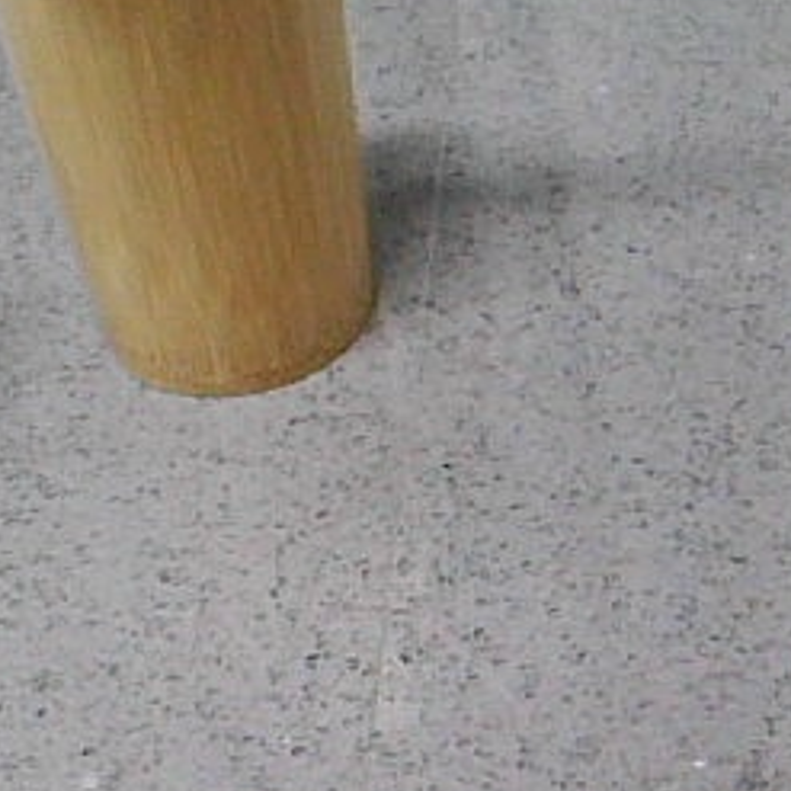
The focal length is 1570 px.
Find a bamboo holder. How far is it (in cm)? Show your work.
Position in the image: (177, 40)
Endpoints: (46, 147), (347, 47)
Apparent size = sqrt((347 - 46)^2 + (147 - 47)^2) = 317 px
True size: about 7.6 cm
Distance = focal length * true size / apparent size = 1570 * 7.6 / 317 = 37.6 cm
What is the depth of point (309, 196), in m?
0.39
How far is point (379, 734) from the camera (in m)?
0.35
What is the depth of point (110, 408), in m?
0.43
